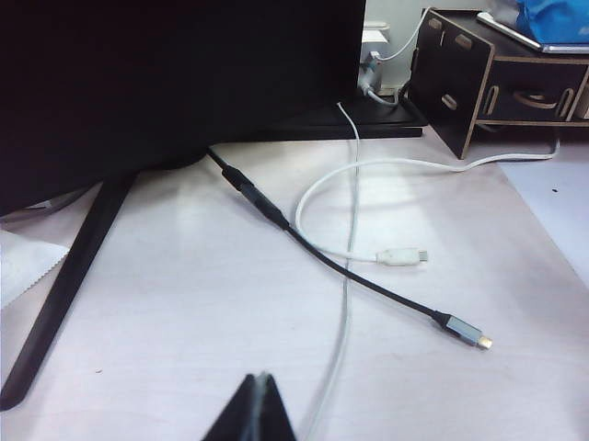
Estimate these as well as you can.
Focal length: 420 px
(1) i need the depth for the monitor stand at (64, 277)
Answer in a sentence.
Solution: Along the camera's viewing axis, the monitor stand at (64, 277) is 29.1 cm out.
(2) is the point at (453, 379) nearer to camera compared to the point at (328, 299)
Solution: yes
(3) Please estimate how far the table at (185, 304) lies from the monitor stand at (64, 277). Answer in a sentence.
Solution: The direct distance between the table at (185, 304) and the monitor stand at (64, 277) works out to 8.7 cm.
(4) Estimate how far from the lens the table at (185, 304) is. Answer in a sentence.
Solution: Seen from the camera, the table at (185, 304) lies at a depth of 28.3 cm.
